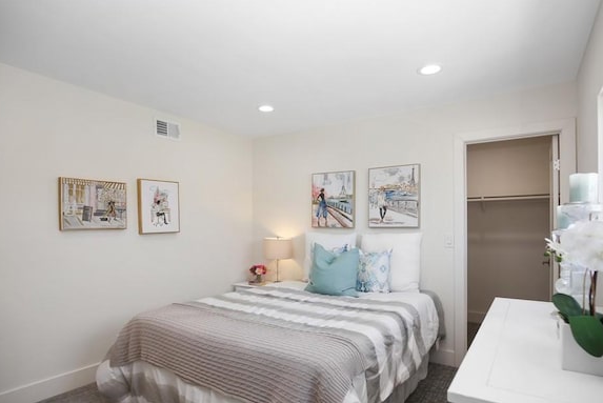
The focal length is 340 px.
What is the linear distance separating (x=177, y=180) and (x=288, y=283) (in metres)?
1.59

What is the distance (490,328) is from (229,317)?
1.59 m

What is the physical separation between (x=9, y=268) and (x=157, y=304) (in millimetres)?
1223

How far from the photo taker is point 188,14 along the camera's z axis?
73.1 inches

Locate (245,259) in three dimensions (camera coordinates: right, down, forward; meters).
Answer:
(-0.72, 0.75, 4.35)

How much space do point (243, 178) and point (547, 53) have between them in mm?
3307

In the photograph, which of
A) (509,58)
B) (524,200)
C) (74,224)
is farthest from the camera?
(524,200)

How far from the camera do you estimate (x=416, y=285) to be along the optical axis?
3.05 metres

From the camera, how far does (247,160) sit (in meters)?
4.48

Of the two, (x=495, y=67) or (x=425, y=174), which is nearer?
(x=495, y=67)

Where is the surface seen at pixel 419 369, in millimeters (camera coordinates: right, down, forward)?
(925, 1321, 2603)

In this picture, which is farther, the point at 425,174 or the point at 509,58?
the point at 425,174

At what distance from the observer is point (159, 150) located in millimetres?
3407

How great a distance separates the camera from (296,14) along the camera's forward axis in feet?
6.02

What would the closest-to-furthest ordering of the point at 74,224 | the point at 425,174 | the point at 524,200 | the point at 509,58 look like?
the point at 509,58
the point at 74,224
the point at 425,174
the point at 524,200

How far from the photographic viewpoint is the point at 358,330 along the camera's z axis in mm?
1951

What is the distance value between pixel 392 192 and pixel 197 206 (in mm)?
2102

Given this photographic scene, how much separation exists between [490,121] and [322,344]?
8.08ft

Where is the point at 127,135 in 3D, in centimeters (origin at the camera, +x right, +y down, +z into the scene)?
(-159, -61, 314)

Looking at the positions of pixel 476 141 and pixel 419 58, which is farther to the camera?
pixel 476 141

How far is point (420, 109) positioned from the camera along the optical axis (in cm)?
332

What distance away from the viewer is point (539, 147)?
3867 millimetres

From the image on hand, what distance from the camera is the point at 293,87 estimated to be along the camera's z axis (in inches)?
112
